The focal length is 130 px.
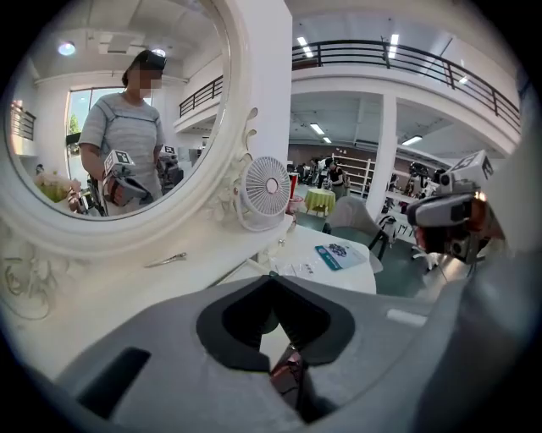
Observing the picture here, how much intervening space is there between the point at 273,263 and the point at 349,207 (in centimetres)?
99.5

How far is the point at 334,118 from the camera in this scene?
304.2 centimetres

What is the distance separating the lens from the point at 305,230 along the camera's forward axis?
1.725 feet

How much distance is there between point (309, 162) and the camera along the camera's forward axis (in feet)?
14.10

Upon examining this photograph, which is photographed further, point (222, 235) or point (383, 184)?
point (383, 184)

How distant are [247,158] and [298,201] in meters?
0.23

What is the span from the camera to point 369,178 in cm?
379.2

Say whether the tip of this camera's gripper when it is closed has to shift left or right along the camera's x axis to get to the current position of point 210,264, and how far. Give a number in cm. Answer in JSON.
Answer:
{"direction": "left", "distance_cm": 12.1}

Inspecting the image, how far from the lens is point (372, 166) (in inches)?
144.10

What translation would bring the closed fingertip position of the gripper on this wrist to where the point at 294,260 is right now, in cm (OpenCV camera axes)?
(6.1, 8.8, 24.9)

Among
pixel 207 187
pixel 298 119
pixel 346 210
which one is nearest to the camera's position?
pixel 207 187

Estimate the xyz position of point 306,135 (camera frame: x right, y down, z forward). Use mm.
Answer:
(1210, -2647, 3921)

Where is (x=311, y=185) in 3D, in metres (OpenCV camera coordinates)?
(1.390, -0.938, 4.242)

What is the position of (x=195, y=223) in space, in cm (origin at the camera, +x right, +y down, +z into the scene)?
(-16.8, 2.4, 26.0)

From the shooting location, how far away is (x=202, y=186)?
0.24 meters

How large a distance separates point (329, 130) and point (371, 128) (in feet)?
4.58

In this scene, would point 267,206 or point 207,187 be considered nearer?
point 207,187

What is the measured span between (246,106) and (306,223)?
250.8 centimetres

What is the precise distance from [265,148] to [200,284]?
0.45 m

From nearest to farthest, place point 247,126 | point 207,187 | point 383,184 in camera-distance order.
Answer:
point 207,187, point 247,126, point 383,184

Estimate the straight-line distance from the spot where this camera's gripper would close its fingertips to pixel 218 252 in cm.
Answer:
18.4

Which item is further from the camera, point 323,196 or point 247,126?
point 323,196

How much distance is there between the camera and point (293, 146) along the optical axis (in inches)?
170.84

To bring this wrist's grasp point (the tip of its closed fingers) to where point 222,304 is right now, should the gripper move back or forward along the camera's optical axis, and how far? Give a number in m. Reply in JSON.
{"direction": "back", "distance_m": 0.054}

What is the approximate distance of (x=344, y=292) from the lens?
6.3cm

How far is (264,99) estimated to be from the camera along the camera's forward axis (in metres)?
0.35

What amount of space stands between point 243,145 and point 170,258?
32.1 centimetres
